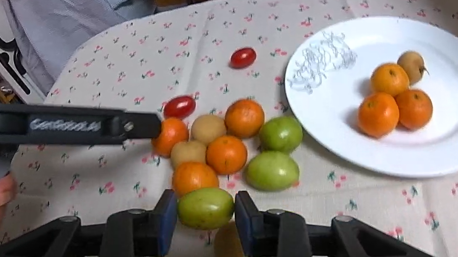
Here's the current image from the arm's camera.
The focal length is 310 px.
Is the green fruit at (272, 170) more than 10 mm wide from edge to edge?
Yes
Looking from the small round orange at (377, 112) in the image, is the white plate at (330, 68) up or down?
Up
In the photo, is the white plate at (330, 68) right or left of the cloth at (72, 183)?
Right
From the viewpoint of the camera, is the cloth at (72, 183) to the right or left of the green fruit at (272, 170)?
Left
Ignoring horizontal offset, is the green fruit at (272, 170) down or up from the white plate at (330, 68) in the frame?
Down
